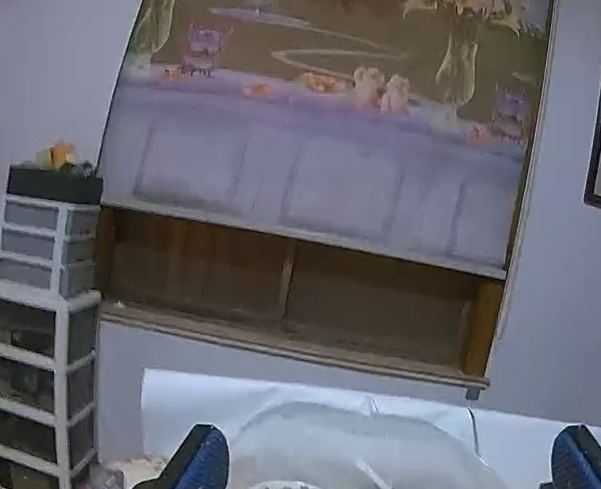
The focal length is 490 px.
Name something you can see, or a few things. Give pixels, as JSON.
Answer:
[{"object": "white mesh food cover", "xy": [396, 475]}]

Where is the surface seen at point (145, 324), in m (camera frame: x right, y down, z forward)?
(-0.590, 0.283, 1.755)

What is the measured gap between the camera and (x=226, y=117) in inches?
66.52

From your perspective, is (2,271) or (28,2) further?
(28,2)

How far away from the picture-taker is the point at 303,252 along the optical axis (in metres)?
1.817

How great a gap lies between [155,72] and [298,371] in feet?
4.031

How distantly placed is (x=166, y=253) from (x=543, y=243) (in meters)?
1.451

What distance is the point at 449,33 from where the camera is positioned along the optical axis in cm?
164.7

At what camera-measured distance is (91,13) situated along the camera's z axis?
1.714 m

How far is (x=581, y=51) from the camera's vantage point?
1.629 metres

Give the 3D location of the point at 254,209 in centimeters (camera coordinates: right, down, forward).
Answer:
(-16.3, -12.0, 169.1)

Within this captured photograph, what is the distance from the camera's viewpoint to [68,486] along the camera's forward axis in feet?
4.848

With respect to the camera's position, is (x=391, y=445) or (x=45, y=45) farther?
(x=45, y=45)

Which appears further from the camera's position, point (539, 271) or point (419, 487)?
point (539, 271)

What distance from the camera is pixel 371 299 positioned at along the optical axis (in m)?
1.810

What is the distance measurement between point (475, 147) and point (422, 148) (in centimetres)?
19.9

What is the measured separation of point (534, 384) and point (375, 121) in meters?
1.170

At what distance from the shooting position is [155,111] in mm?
1706
